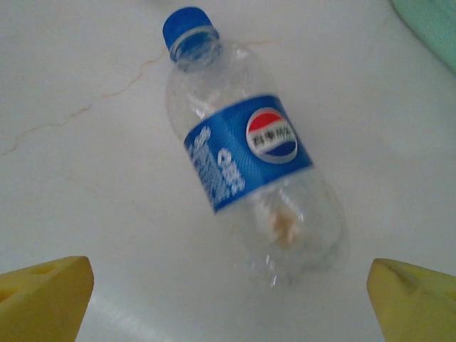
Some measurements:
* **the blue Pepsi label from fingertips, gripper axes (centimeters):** right: 1 / up: 3 / forward: 5
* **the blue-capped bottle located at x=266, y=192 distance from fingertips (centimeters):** 4
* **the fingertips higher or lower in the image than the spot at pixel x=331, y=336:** higher
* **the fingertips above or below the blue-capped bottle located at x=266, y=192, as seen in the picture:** below
